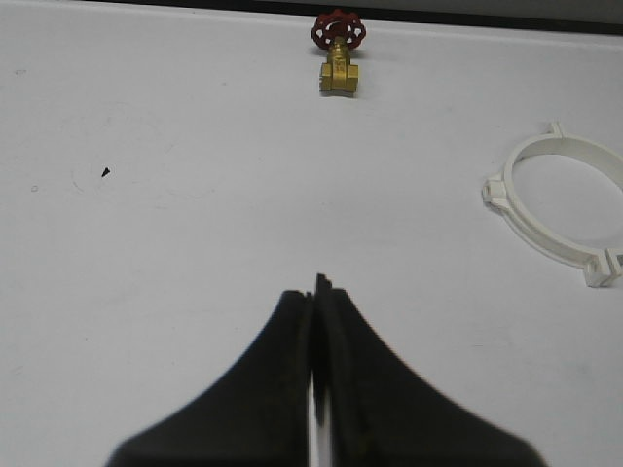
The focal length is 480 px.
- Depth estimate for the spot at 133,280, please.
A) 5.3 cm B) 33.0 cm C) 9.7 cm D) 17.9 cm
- B
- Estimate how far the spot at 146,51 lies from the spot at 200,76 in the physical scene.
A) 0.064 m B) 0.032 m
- A
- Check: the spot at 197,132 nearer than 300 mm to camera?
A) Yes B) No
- B
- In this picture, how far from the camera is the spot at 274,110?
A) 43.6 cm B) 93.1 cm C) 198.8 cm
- A
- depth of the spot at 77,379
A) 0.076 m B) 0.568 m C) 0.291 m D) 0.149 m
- C
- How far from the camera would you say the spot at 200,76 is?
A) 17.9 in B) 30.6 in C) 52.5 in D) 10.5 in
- A
